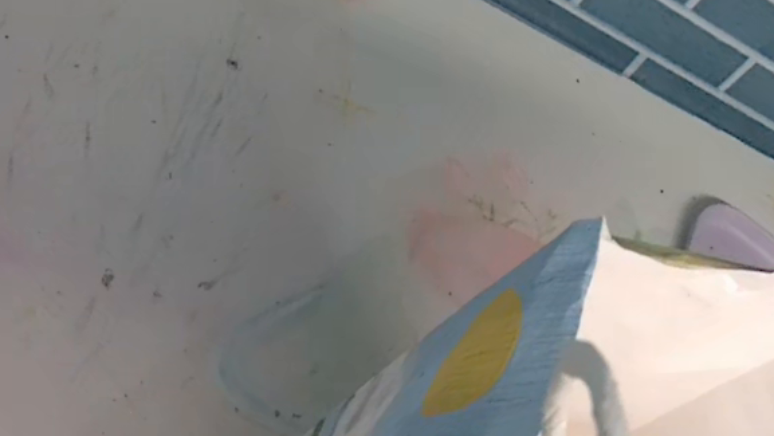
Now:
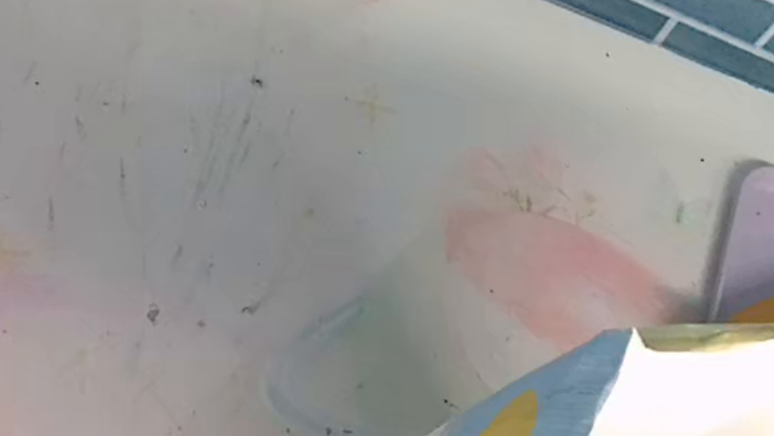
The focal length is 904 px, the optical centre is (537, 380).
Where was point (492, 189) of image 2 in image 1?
[457, 195]
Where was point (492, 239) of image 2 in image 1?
[454, 243]
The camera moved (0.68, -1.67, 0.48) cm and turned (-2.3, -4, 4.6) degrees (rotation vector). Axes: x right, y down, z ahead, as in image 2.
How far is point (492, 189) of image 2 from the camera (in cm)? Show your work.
In image 1: (457, 195)
Lens distortion: small, but non-square pixels can throw off triangulation
Estimated depth: about 51.0 cm
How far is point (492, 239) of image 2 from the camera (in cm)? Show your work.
In image 1: (454, 243)
Lens distortion: small, but non-square pixels can throw off triangulation
Estimated depth: about 50.0 cm
